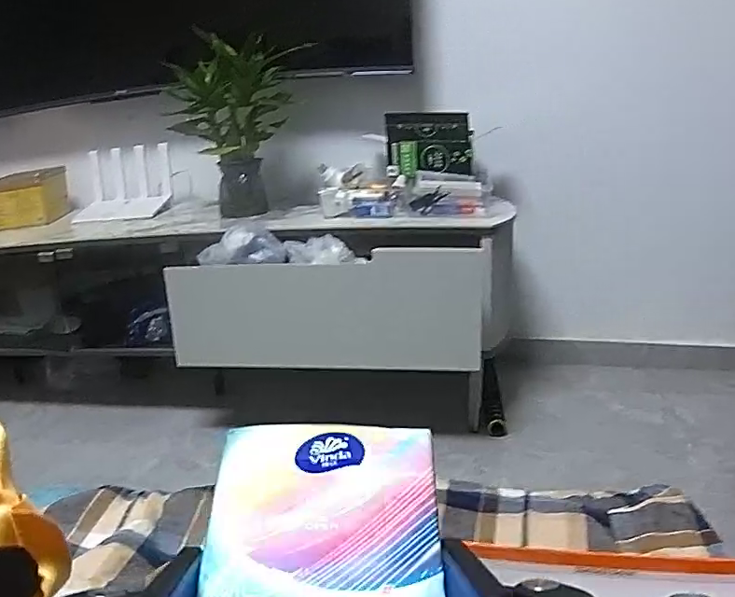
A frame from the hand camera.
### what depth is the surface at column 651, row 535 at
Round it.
In camera coordinates, the surface at column 651, row 535 has a depth of 46 centimeters.

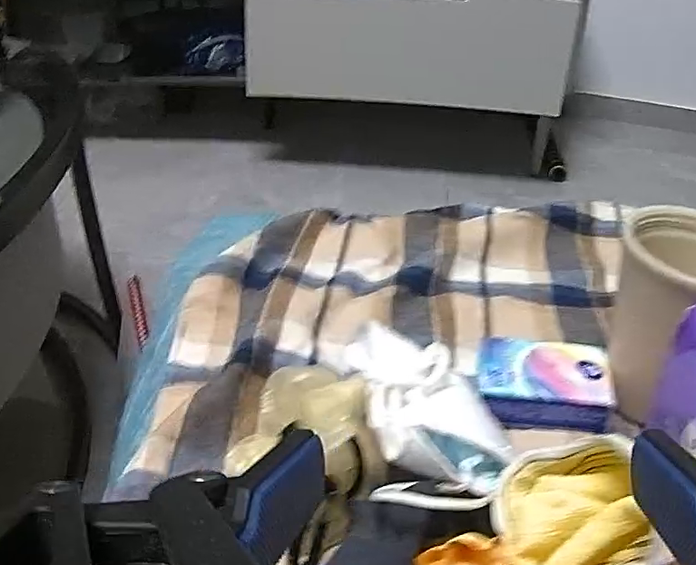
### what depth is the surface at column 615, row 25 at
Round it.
In camera coordinates, the surface at column 615, row 25 has a depth of 154 centimeters.

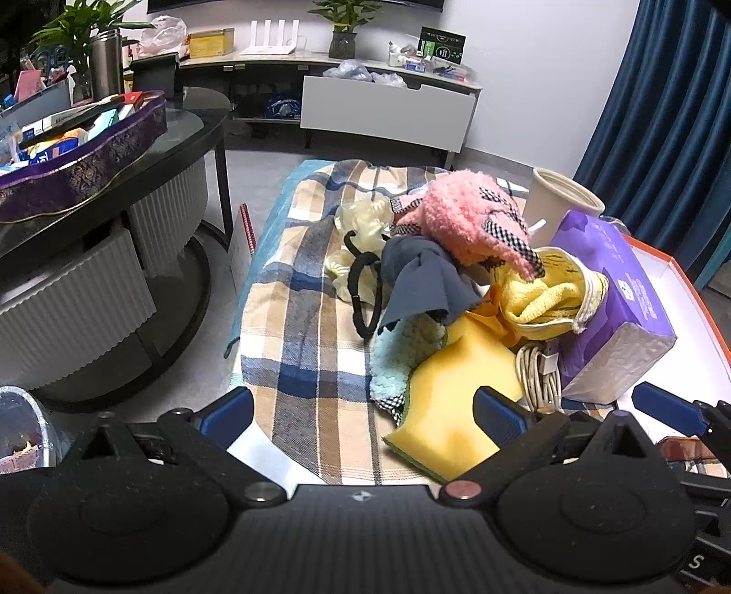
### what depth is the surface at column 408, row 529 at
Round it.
In camera coordinates, the surface at column 408, row 529 has a depth of 5 centimeters.

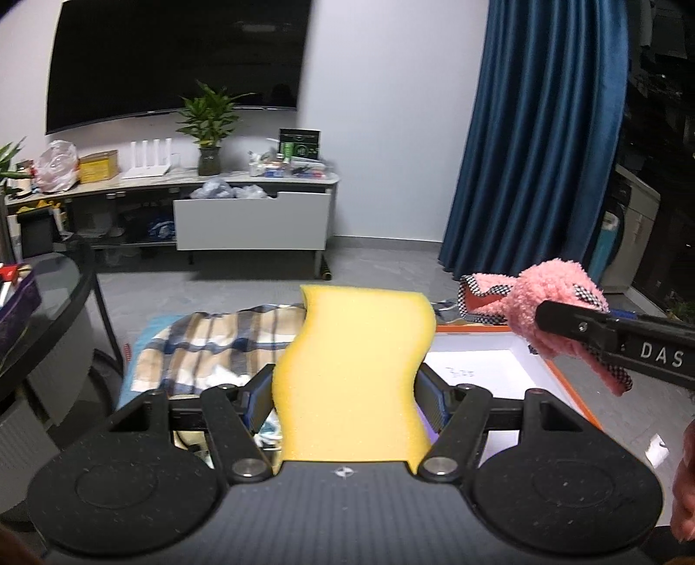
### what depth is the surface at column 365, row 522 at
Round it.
In camera coordinates, the surface at column 365, row 522 has a depth of 4 centimeters.

